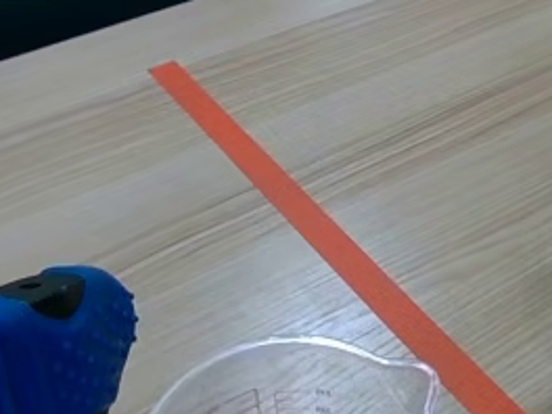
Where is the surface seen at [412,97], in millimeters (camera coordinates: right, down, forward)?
(87, -69, 522)

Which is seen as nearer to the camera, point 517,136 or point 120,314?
point 120,314

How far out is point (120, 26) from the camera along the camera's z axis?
23.59 inches

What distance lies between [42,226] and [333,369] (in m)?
0.230

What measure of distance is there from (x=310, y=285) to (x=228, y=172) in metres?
0.099

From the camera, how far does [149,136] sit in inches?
19.90

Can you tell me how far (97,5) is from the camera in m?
0.626

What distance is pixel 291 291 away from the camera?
0.407 metres

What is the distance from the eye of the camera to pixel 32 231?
45.1 cm

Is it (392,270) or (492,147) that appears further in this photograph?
(492,147)

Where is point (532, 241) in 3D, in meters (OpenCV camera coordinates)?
(0.135, 0.018, 0.421)

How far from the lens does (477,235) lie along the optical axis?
0.427 m

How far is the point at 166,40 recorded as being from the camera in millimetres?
581

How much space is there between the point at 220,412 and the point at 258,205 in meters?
0.184

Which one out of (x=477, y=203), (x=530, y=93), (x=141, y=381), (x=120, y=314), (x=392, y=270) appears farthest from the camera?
(x=530, y=93)

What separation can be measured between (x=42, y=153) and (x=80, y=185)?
39 mm

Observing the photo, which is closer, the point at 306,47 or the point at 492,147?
the point at 492,147

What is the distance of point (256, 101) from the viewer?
20.68 inches

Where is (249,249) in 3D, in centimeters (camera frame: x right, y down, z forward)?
(-1.2, 2.3, 43.0)

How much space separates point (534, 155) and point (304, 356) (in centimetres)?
25.6

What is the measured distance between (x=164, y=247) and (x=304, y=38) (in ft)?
0.692

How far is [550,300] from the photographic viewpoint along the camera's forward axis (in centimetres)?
39.1

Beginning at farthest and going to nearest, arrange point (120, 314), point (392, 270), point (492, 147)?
1. point (492, 147)
2. point (392, 270)
3. point (120, 314)
